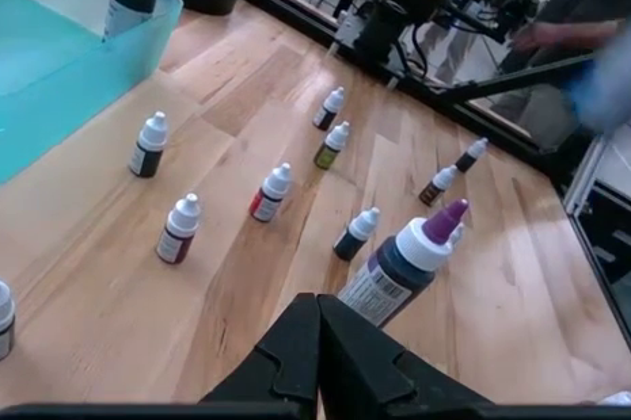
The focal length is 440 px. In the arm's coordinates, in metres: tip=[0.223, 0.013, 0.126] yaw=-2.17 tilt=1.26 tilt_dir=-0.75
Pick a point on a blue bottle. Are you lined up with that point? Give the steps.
Blue bottle: pixel (394, 277)
Spot straight below the gripper: below the picture
Error right in the picture ~ 0.079 m
Error up in the picture ~ 0.097 m
Picture right, in the arm's axes = (cos(yaw), sin(yaw)) = (cos(-2.17), sin(-2.17)) = (-0.564, -0.826)
Picture up, in the arm's axes = (-sin(yaw), cos(yaw)) = (0.826, -0.564)
Move = error right * picture right + error up * picture up = 0.079 * (-0.564, -0.826) + 0.097 * (0.826, -0.564) = (0.036, -0.120) m
Goal = tip + move = (0.223, 0.013) + (0.036, -0.120) = (0.259, -0.107) m
Distance to move = sqrt(0.036**2 + (-0.120)**2) = 0.125 m
Lined up (within 0.02 m)? 0.125 >= 0.02, so no
